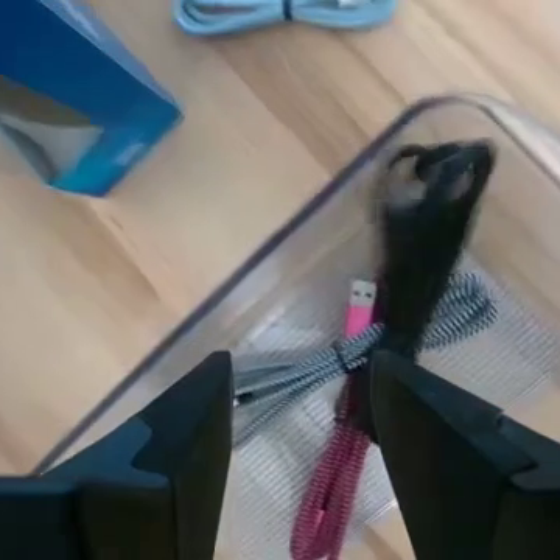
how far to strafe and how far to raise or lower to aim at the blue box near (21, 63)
I'd say 0.084 m to the left and 0.065 m up.
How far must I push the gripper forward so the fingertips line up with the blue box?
0.070 m along the approach axis.
